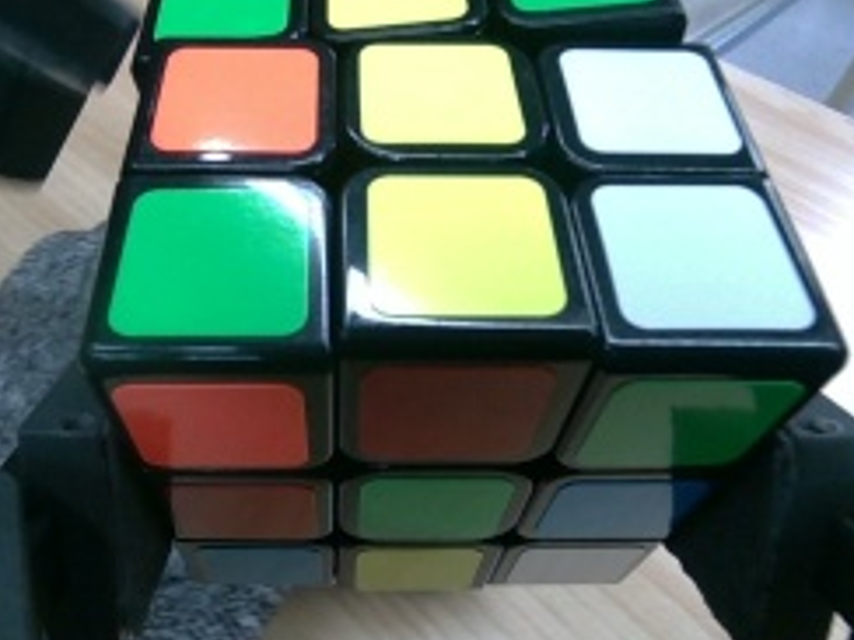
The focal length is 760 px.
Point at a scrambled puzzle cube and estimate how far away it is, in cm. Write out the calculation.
Pixel: (446, 285)
Endpoints: (93, 304), (793, 234)
Apparent size = √((793 - 93)² + (304 - 234)²) = 703 px
Real size ≈ 6.3 cm
Distance from the camera = focal length · real size / apparent size = 760 · 6.3 / 703 = 6.8 cm
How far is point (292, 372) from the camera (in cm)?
6.4
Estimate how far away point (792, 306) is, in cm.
6.5
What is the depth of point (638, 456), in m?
0.077
